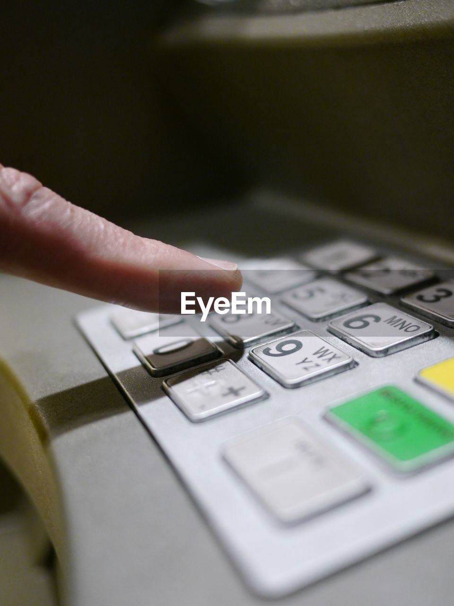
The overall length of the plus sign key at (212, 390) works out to 19mm.
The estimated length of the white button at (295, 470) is 25mm.
